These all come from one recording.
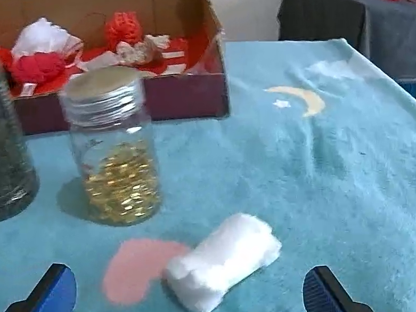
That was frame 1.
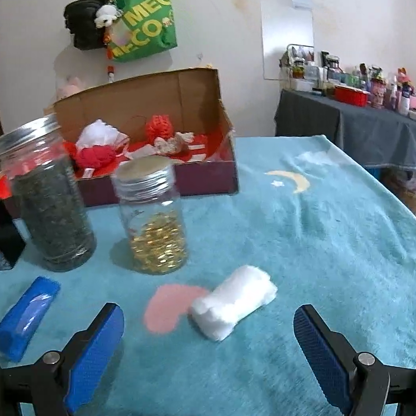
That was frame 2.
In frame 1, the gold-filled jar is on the left.
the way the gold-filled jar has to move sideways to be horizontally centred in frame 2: right.
